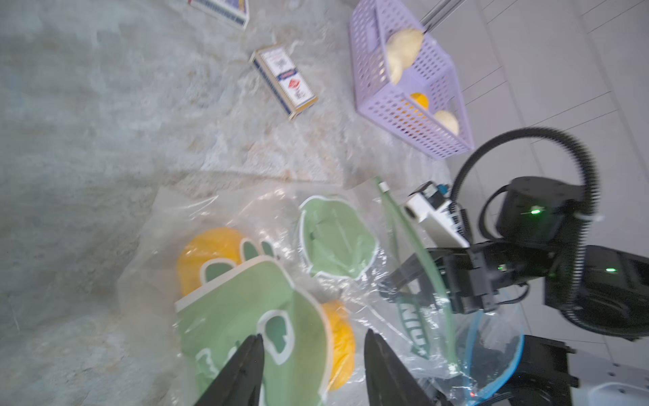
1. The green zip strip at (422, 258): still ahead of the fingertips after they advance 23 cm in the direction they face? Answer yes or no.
no
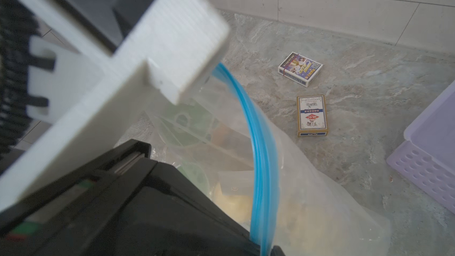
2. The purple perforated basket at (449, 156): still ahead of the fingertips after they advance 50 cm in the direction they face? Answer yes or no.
no
